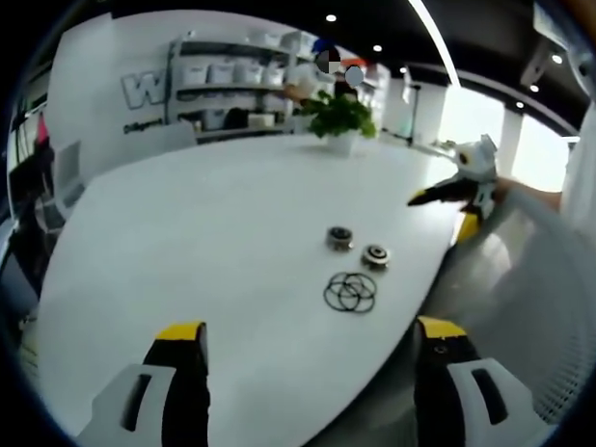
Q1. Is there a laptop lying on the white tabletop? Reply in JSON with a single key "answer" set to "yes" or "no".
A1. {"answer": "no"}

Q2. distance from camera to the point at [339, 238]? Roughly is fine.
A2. Roughly 30 cm.

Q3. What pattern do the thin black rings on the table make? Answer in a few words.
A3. Overlapping circles

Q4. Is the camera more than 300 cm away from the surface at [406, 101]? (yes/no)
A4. No.

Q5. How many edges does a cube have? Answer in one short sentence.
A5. A cube has twelve edges.

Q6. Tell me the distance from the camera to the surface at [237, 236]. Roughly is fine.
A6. Roughly 31 cm.

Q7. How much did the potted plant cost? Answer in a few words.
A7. Can't tell from the photo

